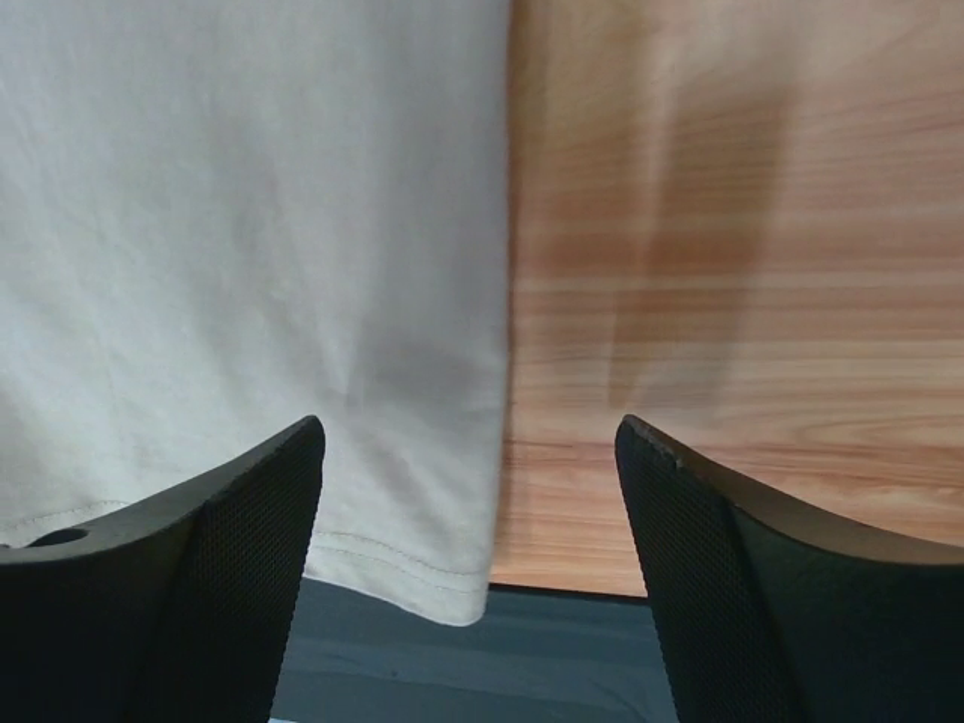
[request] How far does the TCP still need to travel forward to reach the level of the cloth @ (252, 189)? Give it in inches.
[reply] Roughly 1.5 inches ahead of the tips.
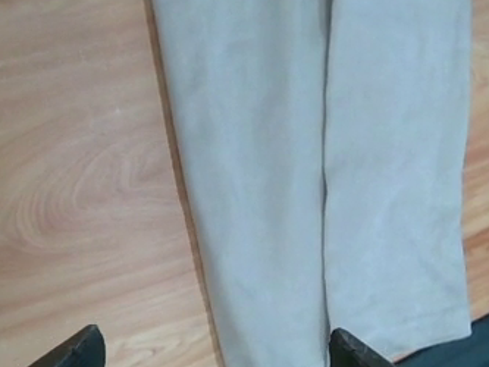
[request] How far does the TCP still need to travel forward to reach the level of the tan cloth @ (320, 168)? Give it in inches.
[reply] Roughly 6.8 inches ahead of the tips.
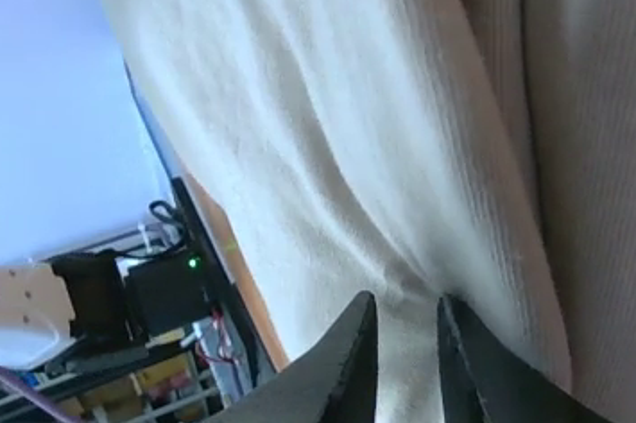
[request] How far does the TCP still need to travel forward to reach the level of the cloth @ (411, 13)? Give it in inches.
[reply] Roughly 0.4 inches ahead of the tips.
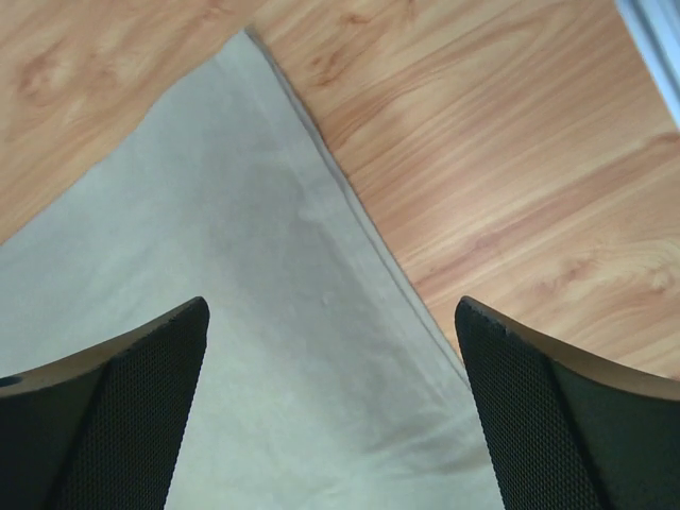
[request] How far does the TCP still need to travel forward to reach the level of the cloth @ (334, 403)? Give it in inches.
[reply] Roughly 2.0 inches ahead of the tips.
